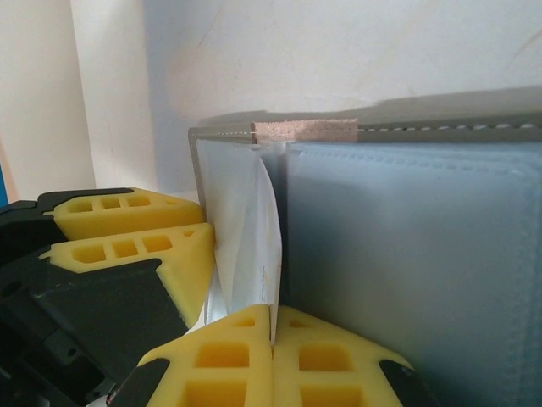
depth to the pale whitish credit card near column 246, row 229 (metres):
0.113
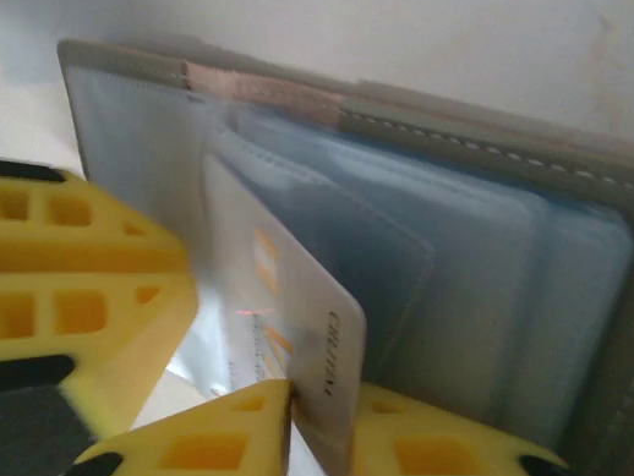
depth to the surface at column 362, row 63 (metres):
0.083
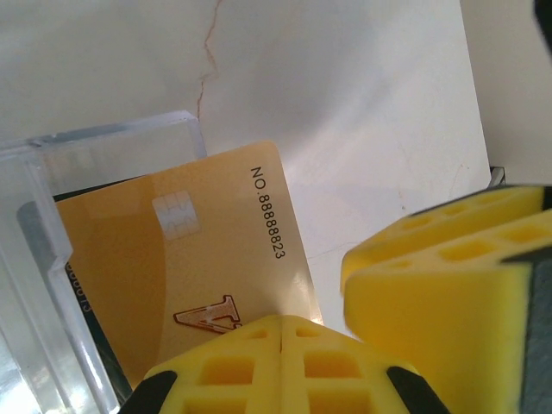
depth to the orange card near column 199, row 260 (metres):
0.084
